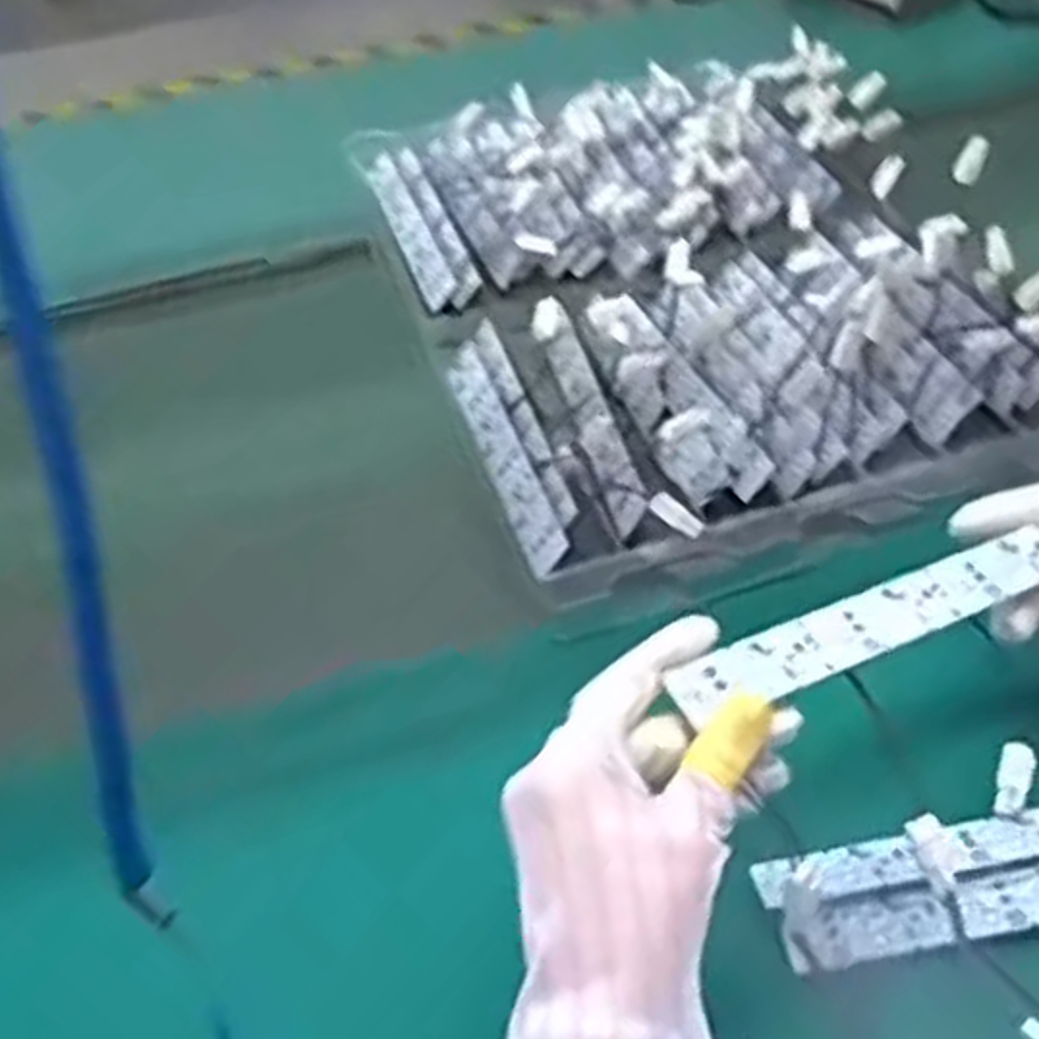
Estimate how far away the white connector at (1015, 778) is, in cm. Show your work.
Endpoints: (1022, 740), (1006, 817)
Actual size ~ 3.0 cm
Size in pixels = sqrt((1022 - 1006)**2 + (817 - 740)**2) = 79 px
Focal length ~ 1290 px
Depth = focal length * actual size / size in pixels = 1290 * 3.0 / 79 = 49.0 cm
